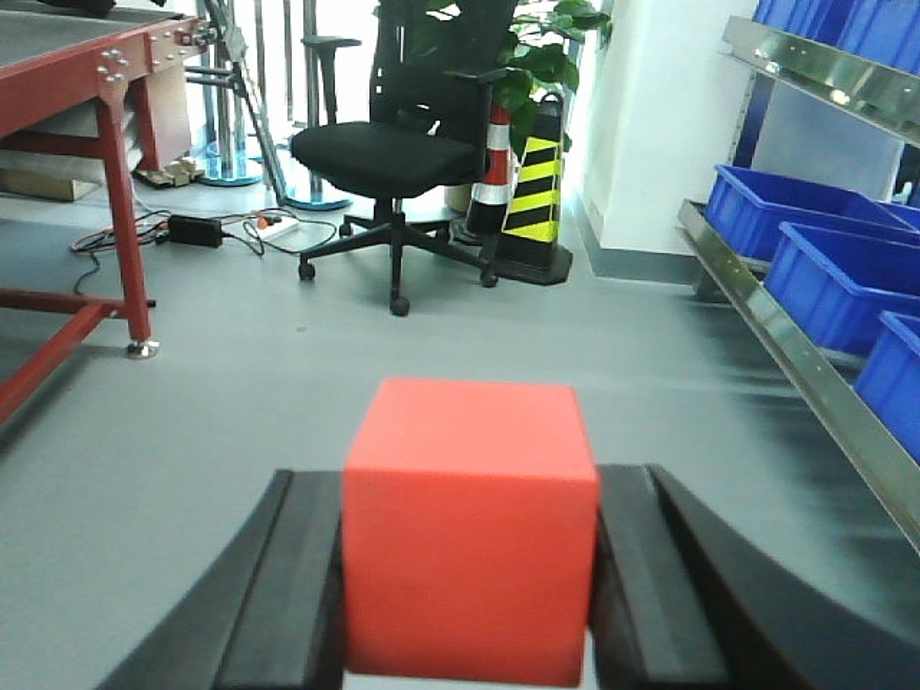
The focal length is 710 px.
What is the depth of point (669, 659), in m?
0.075
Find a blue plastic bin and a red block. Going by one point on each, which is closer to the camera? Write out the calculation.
Blue plastic bin: at (889, 377), depth: about 127.8 cm
Red block: at (470, 506), depth: about 8.7 cm
Comparison: 8.7 < 127.8
Closer: red block
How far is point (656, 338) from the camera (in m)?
2.206
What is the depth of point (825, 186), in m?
2.090
